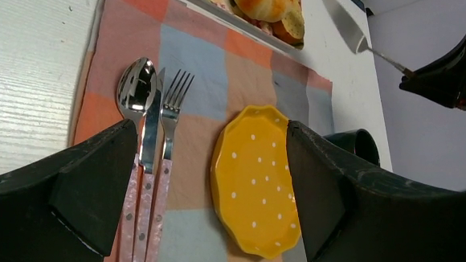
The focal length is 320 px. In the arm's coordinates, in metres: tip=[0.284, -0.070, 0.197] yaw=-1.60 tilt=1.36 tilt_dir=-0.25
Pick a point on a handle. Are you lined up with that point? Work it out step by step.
Handle: at (165, 168)
Going straight down, the gripper lands at: (69, 166)
Error right in the picture ~ 0.094 m
Error up in the picture ~ 0.008 m
Picture right, in the arm's axes = (cos(yaw), sin(yaw)) = (cos(-1.60), sin(-1.60)) = (-0.029, -1.000)
Picture up, in the arm's axes = (-sin(yaw), cos(yaw)) = (1.000, -0.029)
Move = error right * picture right + error up * picture up = 0.094 * (-0.029, -1.000) + 0.008 * (1.000, -0.029) = (0.005, -0.094) m
Goal = tip + move = (0.284, -0.070) + (0.005, -0.094) = (0.289, -0.164) m
Length of the move = sqrt(0.005**2 + (-0.094)**2) = 0.094 m
Lined up (within 0.02 m)? 0.094 >= 0.02, so no
